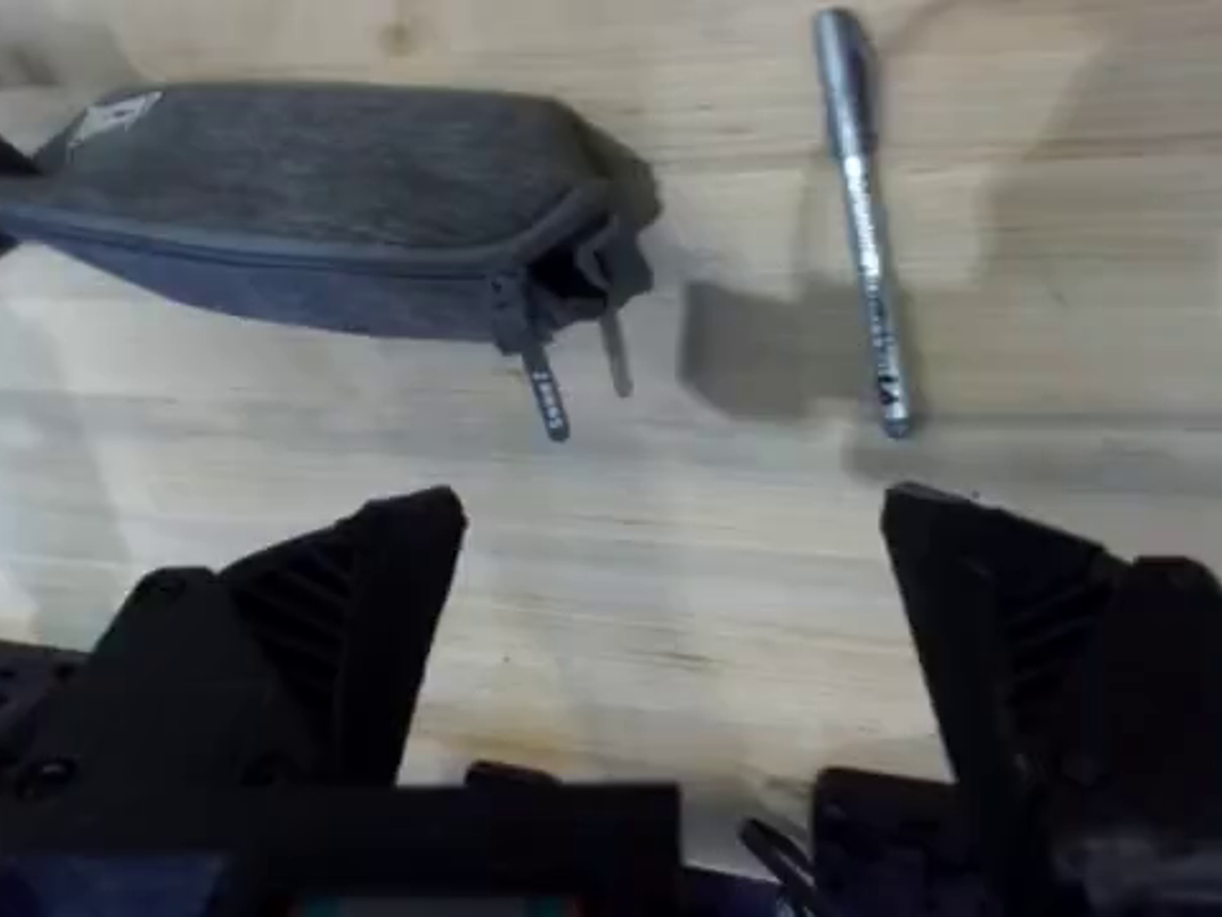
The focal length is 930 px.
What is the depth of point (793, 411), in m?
0.345
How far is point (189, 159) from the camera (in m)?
0.305
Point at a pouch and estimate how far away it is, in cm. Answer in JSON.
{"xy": [375, 212], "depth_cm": 27.8}
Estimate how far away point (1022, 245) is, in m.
0.302
